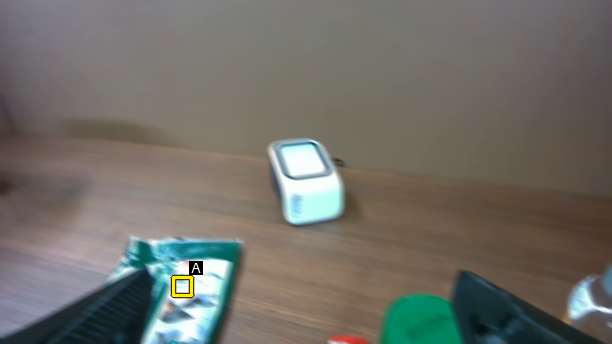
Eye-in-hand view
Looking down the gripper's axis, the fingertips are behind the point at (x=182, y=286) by 17.3 centimeters.
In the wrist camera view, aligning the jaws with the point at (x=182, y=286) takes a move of 12.8 centimeters left and 17.4 centimeters down.
